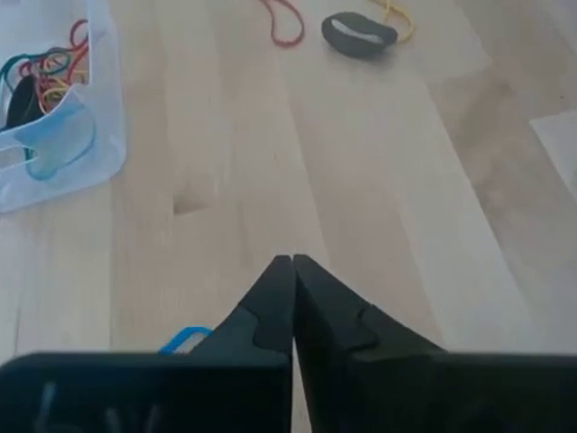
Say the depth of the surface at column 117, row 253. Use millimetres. 253 millimetres
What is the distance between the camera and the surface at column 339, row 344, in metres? 0.065 metres
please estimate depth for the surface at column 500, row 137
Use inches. 10.1 inches
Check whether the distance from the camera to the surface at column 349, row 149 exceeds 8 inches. Yes
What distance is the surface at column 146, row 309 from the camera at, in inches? 9.3 inches
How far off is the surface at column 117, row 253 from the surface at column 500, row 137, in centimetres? 25.7 centimetres
